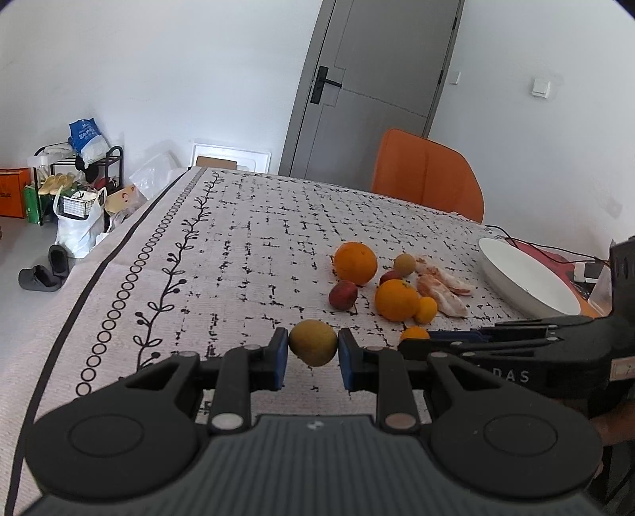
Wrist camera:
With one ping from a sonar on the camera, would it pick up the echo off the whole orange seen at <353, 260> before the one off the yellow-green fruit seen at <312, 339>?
no
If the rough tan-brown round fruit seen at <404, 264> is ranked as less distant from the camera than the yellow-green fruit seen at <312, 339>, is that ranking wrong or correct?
wrong
